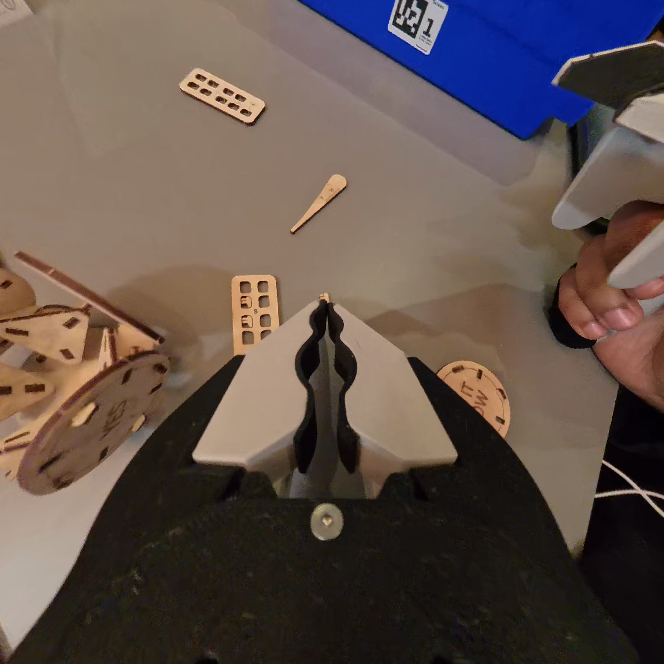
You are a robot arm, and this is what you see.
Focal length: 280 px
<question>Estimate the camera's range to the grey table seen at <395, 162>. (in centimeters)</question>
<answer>21.4 cm</answer>
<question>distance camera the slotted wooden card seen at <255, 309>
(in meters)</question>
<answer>0.157 m</answer>
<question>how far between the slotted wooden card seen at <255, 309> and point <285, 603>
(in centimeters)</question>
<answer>13.2 cm</answer>
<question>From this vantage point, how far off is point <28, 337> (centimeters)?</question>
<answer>11.1 cm</answer>
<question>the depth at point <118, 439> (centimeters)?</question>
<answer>11.2 cm</answer>
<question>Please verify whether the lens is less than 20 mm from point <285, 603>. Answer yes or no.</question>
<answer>No</answer>
